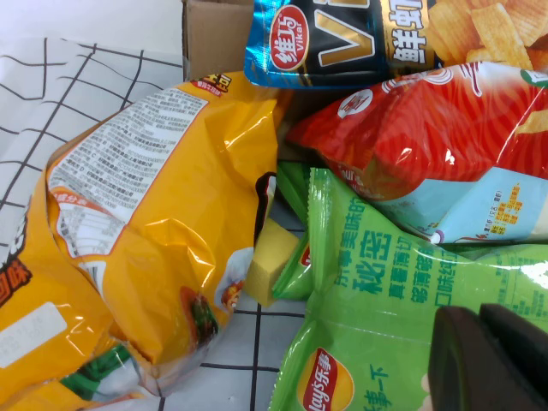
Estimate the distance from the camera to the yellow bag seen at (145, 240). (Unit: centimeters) around 22.8 cm
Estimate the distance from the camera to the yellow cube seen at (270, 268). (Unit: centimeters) around 31.2 cm
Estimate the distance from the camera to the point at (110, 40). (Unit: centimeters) around 56.3 cm
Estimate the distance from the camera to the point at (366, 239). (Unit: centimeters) around 24.8 cm
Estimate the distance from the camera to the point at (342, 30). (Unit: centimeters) around 28.0 cm
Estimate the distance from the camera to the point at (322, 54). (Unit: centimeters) around 28.3 cm
